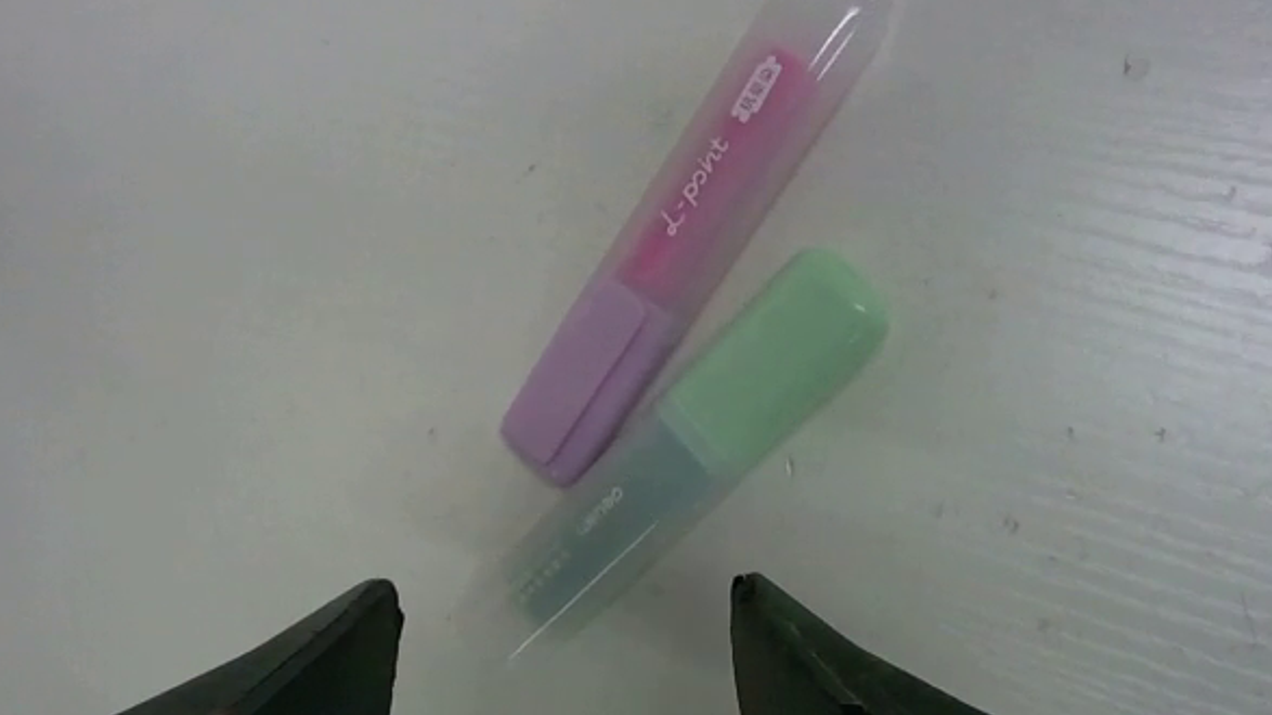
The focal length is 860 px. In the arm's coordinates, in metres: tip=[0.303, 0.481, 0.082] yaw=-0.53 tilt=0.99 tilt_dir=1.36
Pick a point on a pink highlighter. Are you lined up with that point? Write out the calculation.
Pink highlighter: at (813, 40)
Where the gripper would land if lowered straight down: (660, 579)
Error right in the image ≈ 0.039 m
Error up in the image ≈ 0.108 m
Image right, in the arm's axes = (cos(yaw), sin(yaw)) = (cos(-0.53), sin(-0.53)) = (0.863, -0.506)
Image up, in the arm's axes = (-sin(yaw), cos(yaw)) = (0.506, 0.863)
Move = error right * image right + error up * image up = 0.039 * (0.863, -0.506) + 0.108 * (0.506, 0.863) = (0.088, 0.073) m
Target = tip + move = (0.303, 0.481) + (0.088, 0.073) = (0.391, 0.554) m
Length of the move = sqrt(0.088^2 + 0.073^2) = 0.114 m
Lined up (within 0.02 m)? 0.114 >= 0.02, so no
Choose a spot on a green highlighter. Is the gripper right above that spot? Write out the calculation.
Green highlighter: at (813, 326)
Where the gripper would land if lowered straight down: (660, 579)
Error right in the image ≈ 0.038 m
Error up in the image ≈ 0.048 m
Image right, in the arm's axes = (cos(yaw), sin(yaw)) = (cos(-0.53), sin(-0.53)) = (0.863, -0.506)
Image up, in the arm's axes = (-sin(yaw), cos(yaw)) = (0.506, 0.863)
Move = error right * image right + error up * image up = 0.038 * (0.863, -0.506) + 0.048 * (0.506, 0.863) = (0.057, 0.022) m
Target = tip + move = (0.303, 0.481) + (0.057, 0.022) = (0.360, 0.503) m
Length of the move = sqrt(0.057^2 + 0.022^2) = 0.061 m
Lined up (within 0.02 m)? 0.061 >= 0.02, so no
